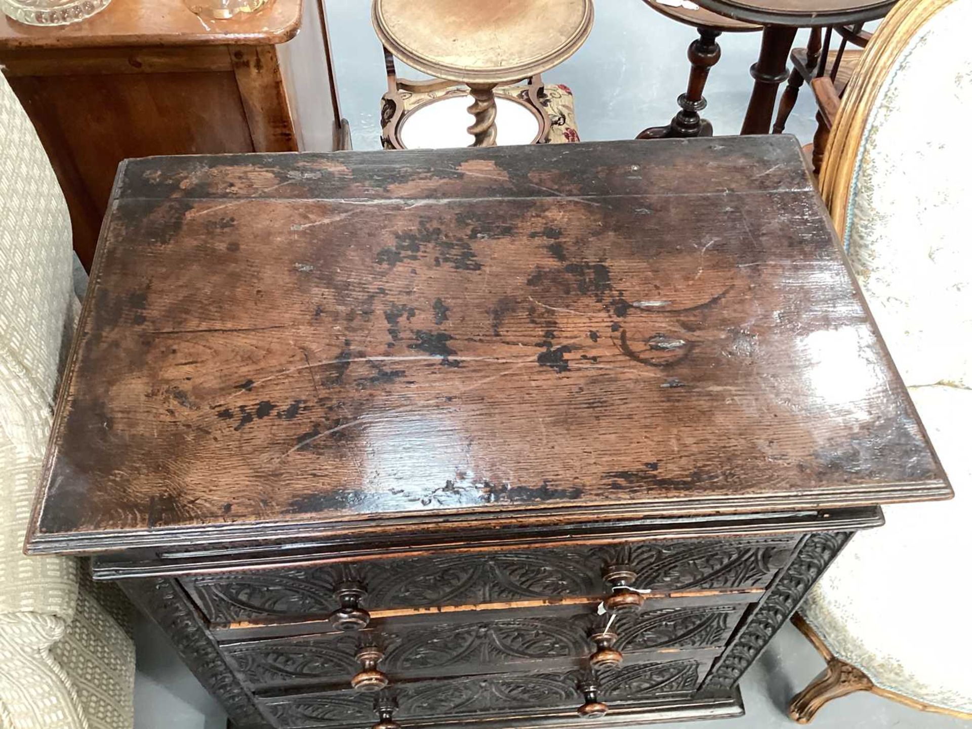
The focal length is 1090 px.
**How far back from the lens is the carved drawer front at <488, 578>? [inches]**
around 48.6in

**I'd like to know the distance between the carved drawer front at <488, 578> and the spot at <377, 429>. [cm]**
around 23.1cm

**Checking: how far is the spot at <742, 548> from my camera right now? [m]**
around 1.220m

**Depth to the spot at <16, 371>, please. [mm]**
around 1171mm

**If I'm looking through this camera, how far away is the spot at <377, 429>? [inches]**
around 44.8in

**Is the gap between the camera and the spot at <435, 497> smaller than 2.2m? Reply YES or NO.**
YES

